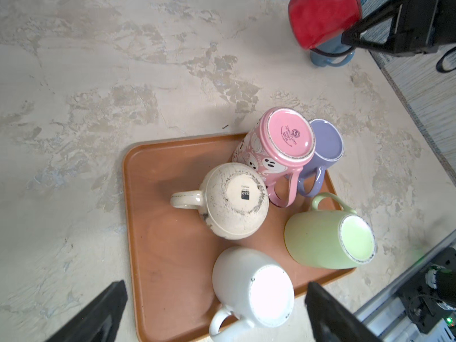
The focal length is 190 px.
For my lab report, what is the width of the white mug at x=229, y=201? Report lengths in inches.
My estimate is 3.6 inches.
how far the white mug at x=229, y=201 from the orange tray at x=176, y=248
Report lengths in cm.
Around 11.8 centimetres.
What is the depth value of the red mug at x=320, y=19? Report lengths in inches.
Around 11.2 inches.
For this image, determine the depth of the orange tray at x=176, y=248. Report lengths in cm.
Close to 28.5 centimetres.
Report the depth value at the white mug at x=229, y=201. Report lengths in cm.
23.5 centimetres from the camera.
